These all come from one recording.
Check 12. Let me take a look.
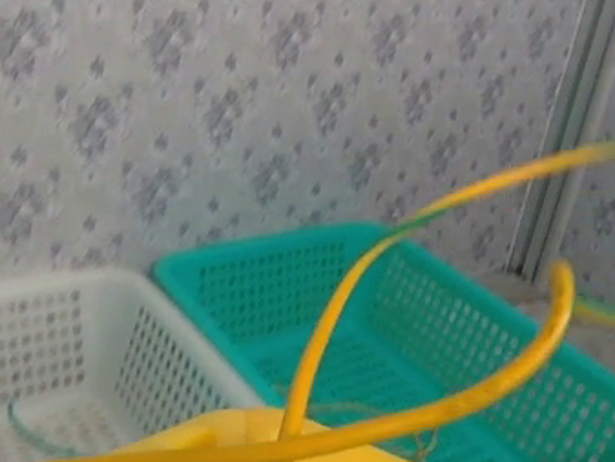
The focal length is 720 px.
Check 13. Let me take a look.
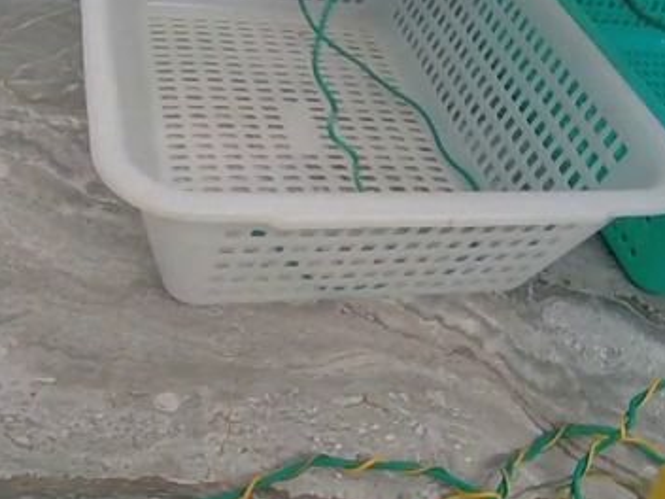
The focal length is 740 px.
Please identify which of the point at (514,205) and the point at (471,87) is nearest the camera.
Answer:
point at (514,205)
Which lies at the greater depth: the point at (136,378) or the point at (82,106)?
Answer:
point at (82,106)
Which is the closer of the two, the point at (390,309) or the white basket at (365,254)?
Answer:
white basket at (365,254)
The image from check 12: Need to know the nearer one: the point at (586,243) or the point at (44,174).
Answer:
point at (44,174)
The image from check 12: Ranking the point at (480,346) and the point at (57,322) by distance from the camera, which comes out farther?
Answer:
point at (480,346)
